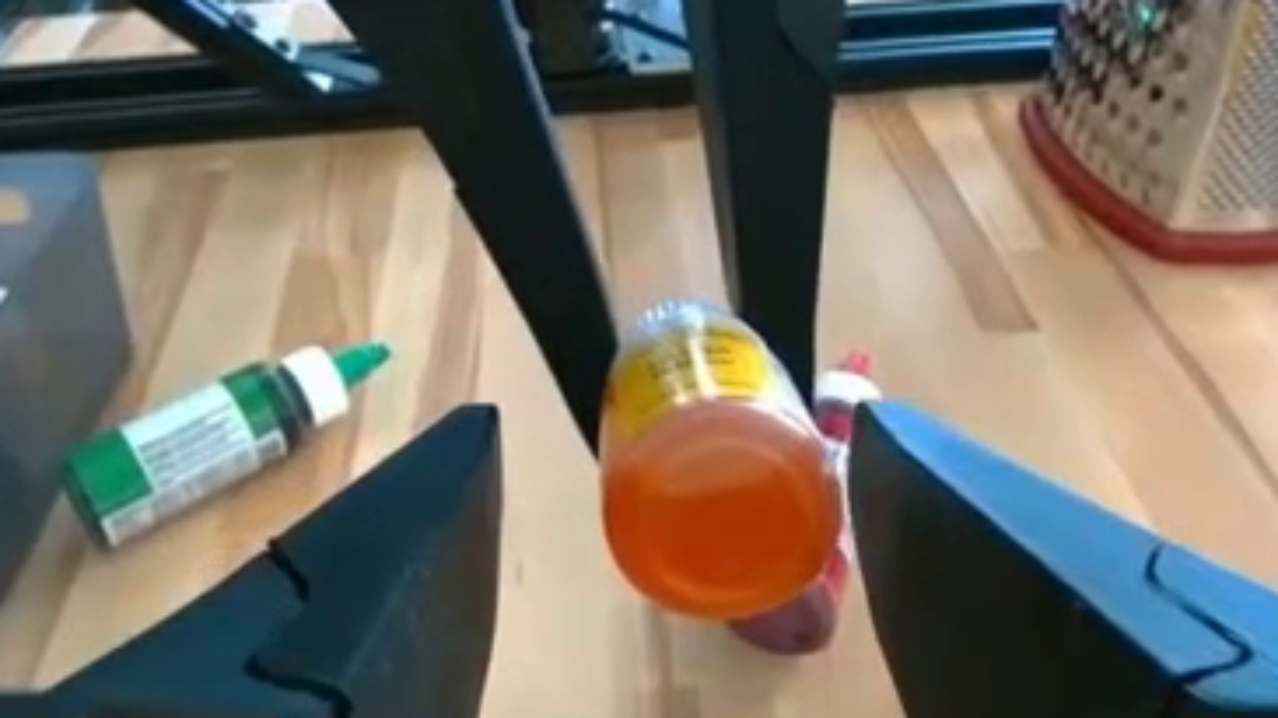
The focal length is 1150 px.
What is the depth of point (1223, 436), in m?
0.393
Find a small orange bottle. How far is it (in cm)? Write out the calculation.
Location: (719, 488)
Edge pixels: (603, 460), (824, 460)
Size in the image = 824 − 603 = 221 px
True size ≈ 1.7 cm
Distance from the camera = focal length × true size ÷ size in the image = 1150 × 1.7 ÷ 221 = 8.8 cm
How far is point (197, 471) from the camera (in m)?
0.380
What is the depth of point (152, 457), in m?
0.374
